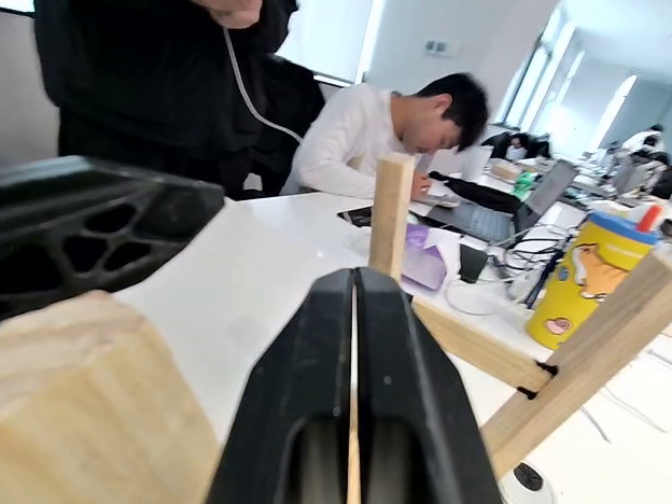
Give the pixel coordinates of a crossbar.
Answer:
(479, 345)

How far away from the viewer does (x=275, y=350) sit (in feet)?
0.21

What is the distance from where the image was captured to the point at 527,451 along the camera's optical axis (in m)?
0.20

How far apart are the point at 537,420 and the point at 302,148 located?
2.671 ft

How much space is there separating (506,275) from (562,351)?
53.2 cm

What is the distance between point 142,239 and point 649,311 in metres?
0.22

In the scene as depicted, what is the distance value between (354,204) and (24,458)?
82.8cm

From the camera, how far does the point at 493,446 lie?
0.711 ft

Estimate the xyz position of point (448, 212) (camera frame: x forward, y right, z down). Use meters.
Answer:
(0.985, 0.340, -0.118)

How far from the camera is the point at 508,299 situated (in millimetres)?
596

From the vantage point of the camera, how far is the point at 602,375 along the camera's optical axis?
0.557ft

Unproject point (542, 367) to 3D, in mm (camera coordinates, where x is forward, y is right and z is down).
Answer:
(195, 126, 71)

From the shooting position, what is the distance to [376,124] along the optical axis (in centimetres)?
96.9

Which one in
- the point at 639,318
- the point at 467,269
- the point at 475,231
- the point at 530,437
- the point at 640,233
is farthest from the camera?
the point at 475,231

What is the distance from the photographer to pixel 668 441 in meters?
0.37

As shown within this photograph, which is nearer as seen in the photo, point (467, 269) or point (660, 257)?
point (660, 257)

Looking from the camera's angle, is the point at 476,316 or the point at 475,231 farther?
the point at 475,231

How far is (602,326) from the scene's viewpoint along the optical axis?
17.7 centimetres
